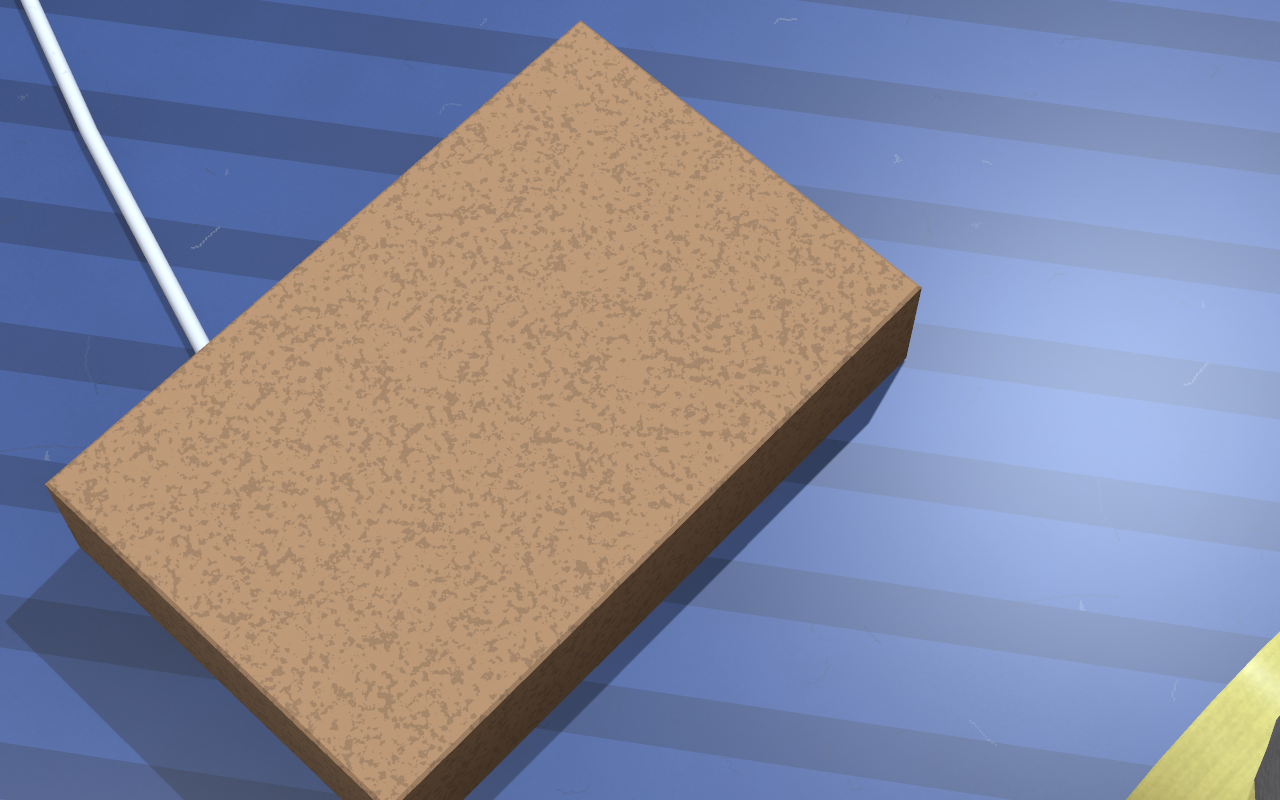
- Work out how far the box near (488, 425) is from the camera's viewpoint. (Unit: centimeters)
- 49 cm
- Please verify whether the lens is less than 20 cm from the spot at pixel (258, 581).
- No
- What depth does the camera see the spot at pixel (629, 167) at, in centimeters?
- 52 cm
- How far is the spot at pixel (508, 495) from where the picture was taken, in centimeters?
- 49 cm
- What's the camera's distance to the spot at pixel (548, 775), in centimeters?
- 49 cm
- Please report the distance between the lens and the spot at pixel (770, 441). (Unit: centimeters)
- 49 cm
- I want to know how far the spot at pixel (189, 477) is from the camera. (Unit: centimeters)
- 49 cm
